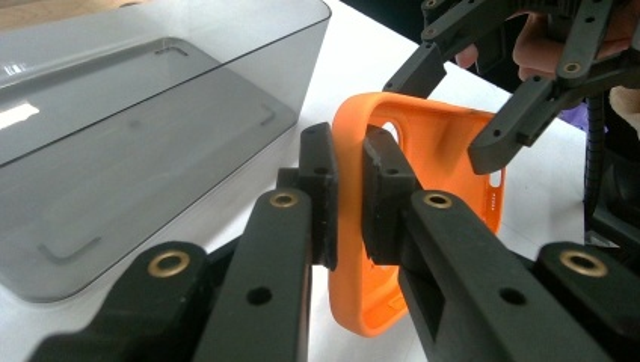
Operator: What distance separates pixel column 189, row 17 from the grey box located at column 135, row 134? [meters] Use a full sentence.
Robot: As the crow flies, pixel column 189, row 17 to the grey box located at column 135, row 134 is 0.283 meters.
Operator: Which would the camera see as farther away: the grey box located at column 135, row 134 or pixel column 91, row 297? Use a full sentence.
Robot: Between the grey box located at column 135, row 134 and pixel column 91, row 297, the object deeper in the scene is pixel column 91, row 297.
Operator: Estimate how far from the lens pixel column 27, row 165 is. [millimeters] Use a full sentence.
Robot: In this image, the depth of pixel column 27, row 165 is roughly 101 millimeters.
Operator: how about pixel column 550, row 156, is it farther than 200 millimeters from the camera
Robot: yes
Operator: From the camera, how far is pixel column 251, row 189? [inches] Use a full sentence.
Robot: The range from the camera to pixel column 251, row 189 is 9.3 inches.
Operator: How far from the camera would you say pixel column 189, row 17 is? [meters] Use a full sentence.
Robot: Along the camera's viewing axis, pixel column 189, row 17 is 0.355 meters out.
